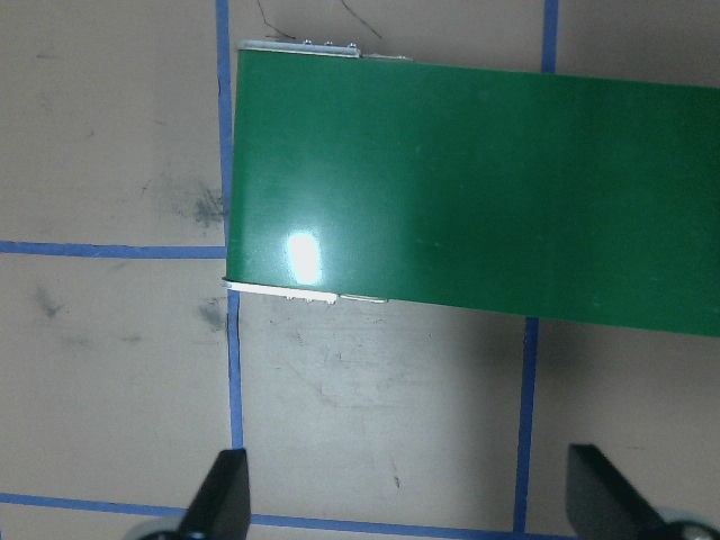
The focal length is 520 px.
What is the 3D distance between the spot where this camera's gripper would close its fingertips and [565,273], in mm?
223

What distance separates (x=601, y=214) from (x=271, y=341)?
0.892 ft

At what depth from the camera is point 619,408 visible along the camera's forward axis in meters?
0.420

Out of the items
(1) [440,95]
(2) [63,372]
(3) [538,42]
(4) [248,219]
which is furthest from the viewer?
(2) [63,372]

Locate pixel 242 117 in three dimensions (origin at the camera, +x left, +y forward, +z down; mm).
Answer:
(81, 346, -101)

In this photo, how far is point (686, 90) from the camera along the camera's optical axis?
1.051 ft

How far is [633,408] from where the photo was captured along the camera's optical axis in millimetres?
418

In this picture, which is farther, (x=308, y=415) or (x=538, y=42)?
(x=308, y=415)

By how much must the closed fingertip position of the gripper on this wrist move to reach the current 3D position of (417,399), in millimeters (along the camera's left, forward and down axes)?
(-33, 275, 51)

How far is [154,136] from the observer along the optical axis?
1.389 feet

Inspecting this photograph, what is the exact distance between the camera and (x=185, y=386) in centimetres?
45.5

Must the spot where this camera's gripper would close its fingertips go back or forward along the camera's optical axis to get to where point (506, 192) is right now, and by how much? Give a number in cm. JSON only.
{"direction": "forward", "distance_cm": 17.8}

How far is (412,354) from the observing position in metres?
0.430

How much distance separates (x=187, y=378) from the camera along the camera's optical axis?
454mm

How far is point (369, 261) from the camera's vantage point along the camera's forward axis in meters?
0.351

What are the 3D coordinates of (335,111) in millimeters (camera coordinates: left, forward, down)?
(19, 340, -103)

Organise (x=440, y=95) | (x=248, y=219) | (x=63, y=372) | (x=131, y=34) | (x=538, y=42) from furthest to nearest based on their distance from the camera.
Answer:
(x=63, y=372), (x=131, y=34), (x=538, y=42), (x=248, y=219), (x=440, y=95)

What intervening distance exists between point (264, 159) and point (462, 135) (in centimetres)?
13.1

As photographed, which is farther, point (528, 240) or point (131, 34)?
point (131, 34)

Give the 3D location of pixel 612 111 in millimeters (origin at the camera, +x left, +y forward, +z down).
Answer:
(-155, 326, -98)

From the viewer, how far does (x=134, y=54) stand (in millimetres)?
415

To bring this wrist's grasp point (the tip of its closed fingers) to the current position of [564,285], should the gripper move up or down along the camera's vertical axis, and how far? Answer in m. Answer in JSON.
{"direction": "up", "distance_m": 0.048}

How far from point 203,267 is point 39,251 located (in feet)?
0.482

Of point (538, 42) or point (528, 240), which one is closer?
point (528, 240)

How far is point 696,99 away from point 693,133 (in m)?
0.020

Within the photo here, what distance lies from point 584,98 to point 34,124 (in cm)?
42.7

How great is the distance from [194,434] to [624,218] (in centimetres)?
38.7
